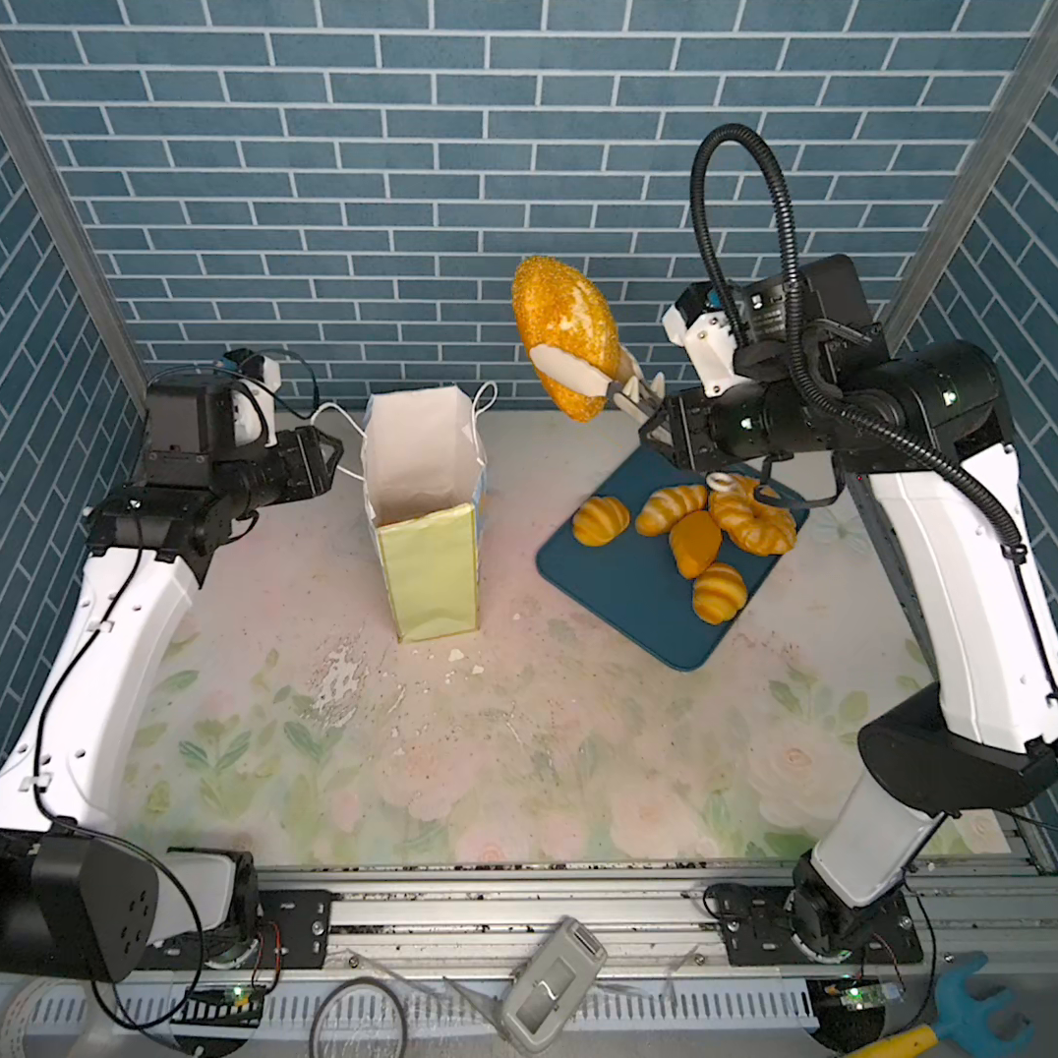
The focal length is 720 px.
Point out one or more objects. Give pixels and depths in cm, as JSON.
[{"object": "round ridged bun", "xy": [600, 522], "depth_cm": 104.7}]
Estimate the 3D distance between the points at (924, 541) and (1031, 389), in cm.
60.5
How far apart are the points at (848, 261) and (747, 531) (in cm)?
61.4
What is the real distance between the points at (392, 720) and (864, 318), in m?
0.695
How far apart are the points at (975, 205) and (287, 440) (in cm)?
95.2
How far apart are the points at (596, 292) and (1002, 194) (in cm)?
60.4
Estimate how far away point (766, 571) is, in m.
1.029
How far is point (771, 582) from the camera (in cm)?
102.7
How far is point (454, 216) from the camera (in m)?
1.009
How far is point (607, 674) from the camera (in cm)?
94.5
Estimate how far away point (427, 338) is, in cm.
116.5
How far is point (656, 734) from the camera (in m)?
0.896
